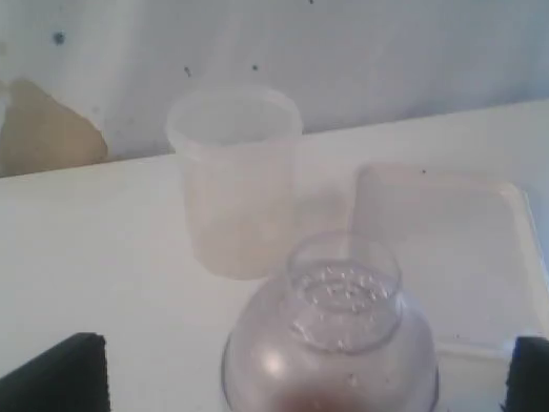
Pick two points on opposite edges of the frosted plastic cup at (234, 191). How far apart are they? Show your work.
Actual span ≈ 15.8 cm
Endpoints: (234, 88), (234, 277)
Apparent span = 277 - 88 = 189 px
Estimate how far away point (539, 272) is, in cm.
45.5
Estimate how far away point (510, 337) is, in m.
0.398
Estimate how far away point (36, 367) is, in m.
0.096
